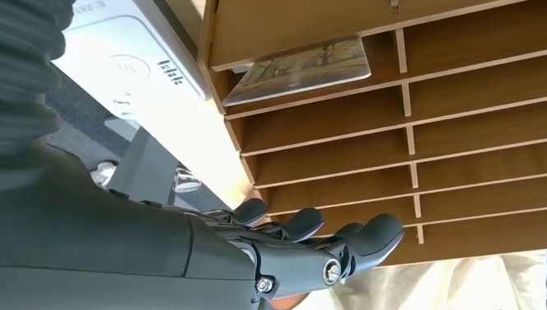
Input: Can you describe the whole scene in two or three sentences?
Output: A dark robotic hand with several fingers extends from the left side of the view, beneath a brown wooden shelf unit with rows of slots. One slot near the top holds a flat item with a printed picture, and a white device with dark markings is at the upper left. Pale, wrinkled fabric is visible at the lower right.
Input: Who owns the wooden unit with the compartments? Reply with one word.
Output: Unknown
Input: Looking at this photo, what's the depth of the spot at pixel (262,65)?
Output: 16.6 cm.
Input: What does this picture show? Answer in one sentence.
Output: A dark grey robotic hand is reaching out near a brown wooden unit divided into many compartments.
